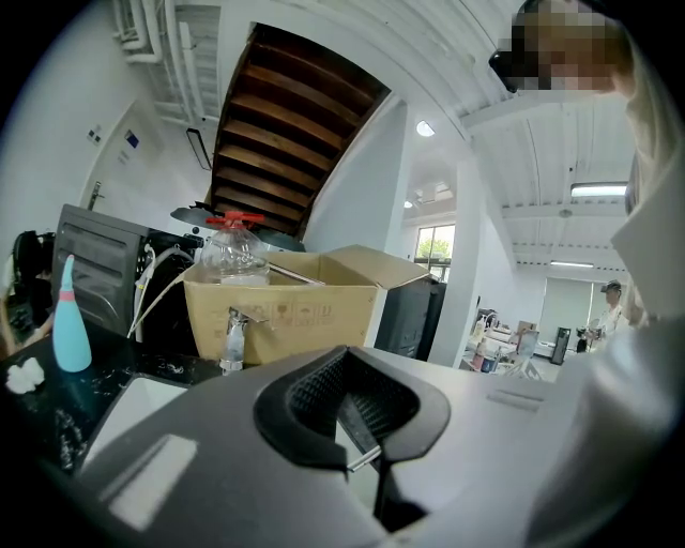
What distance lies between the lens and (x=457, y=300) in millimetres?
1160

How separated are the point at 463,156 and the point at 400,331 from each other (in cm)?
180.1

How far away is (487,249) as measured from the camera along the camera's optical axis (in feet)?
13.430

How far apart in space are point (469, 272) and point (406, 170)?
36.50 inches

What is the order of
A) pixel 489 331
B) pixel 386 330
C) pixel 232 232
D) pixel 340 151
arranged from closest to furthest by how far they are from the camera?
pixel 232 232, pixel 386 330, pixel 340 151, pixel 489 331

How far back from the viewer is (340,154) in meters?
1.398

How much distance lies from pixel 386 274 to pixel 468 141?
169.4 centimetres

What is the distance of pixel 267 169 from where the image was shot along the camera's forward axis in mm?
1394

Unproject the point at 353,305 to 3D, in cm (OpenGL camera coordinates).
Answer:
(2.7, -9.9, -46.7)

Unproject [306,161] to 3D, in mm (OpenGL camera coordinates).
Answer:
(-378, 1104, -1397)

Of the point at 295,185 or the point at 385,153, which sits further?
the point at 295,185

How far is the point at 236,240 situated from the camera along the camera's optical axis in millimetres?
457

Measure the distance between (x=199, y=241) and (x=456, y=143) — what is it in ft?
7.477

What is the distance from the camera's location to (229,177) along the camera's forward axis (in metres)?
1.380

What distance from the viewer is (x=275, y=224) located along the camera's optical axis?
208.0cm

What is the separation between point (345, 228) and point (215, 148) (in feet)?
4.894

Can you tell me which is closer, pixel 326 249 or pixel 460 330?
pixel 460 330

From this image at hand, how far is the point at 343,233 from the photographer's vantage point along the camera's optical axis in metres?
1.284

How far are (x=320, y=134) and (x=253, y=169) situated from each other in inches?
31.40

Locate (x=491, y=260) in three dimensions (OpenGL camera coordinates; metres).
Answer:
(4.616, 0.359, -4.029)

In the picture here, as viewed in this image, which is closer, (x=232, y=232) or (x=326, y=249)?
(x=232, y=232)

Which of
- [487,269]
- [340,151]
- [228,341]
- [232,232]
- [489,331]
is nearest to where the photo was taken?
[228,341]

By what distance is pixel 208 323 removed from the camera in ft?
1.035
